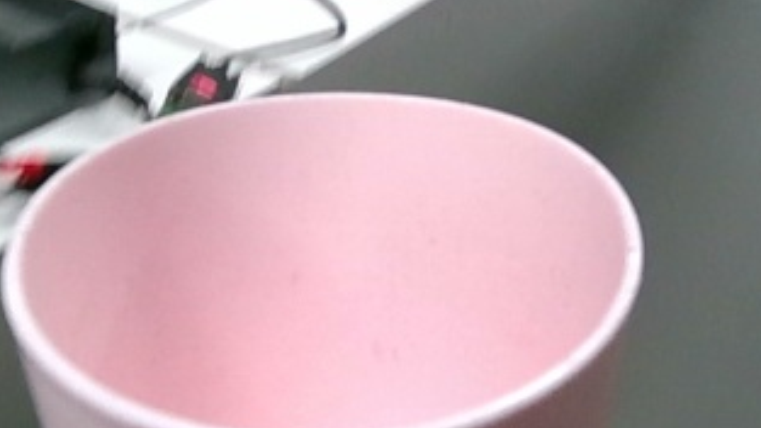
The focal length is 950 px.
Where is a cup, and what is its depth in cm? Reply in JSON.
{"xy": [334, 370], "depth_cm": 15.5}
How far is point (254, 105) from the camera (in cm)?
13.5
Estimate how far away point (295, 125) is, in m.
0.14
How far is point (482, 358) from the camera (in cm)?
14.5
